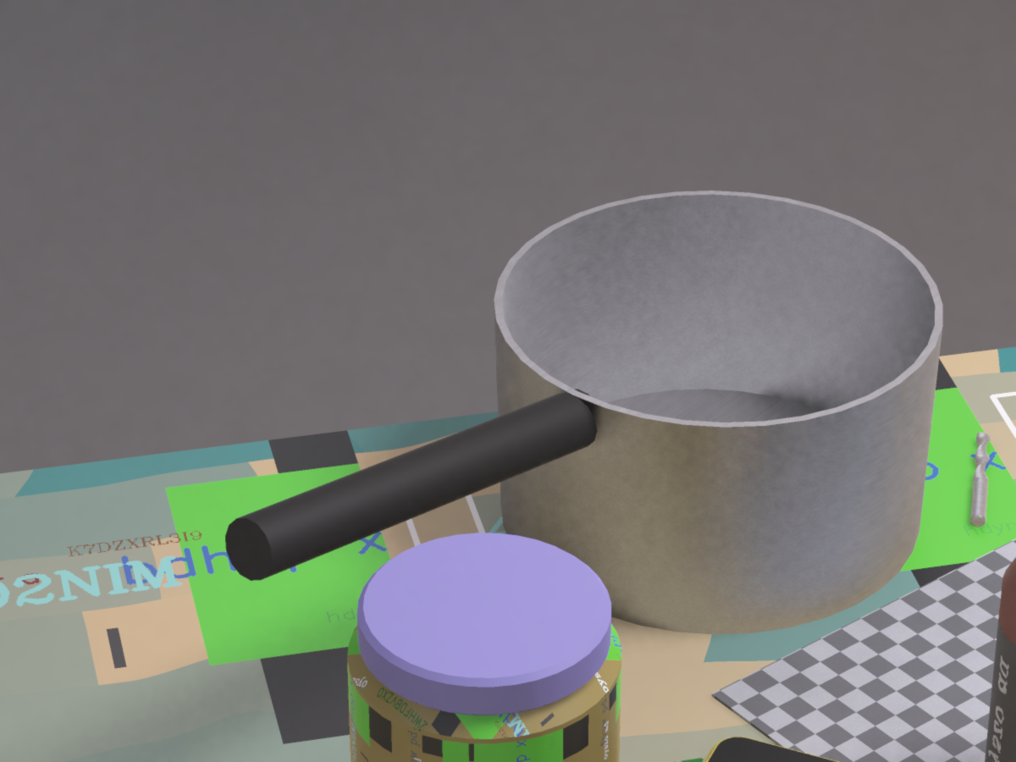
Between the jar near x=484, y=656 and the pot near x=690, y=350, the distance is 0.35 metres.
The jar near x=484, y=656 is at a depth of 1.10 metres.
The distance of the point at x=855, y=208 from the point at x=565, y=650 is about 2.07 metres.
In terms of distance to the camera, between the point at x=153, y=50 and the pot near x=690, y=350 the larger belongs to the point at x=153, y=50.
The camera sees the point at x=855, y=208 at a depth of 3.13 metres.
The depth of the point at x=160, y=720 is 1.25 metres.
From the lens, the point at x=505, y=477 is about 1.23 metres away.
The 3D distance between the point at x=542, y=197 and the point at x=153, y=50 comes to 0.47 metres.
